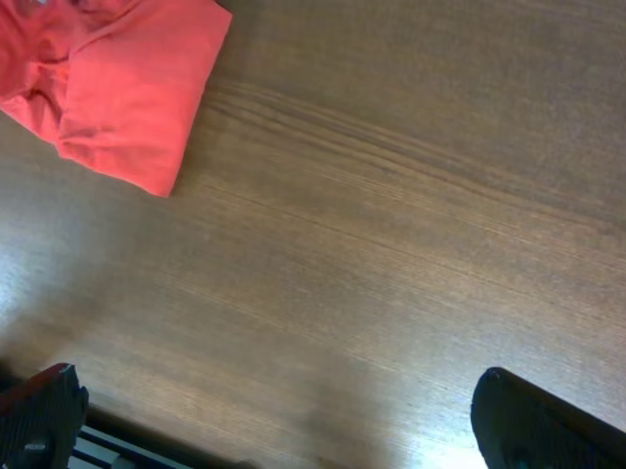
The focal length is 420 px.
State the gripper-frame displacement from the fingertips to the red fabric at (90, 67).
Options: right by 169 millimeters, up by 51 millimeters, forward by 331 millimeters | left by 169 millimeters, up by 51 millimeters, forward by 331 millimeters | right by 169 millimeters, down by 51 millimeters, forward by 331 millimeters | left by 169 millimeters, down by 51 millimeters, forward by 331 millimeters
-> left by 169 millimeters, up by 51 millimeters, forward by 331 millimeters
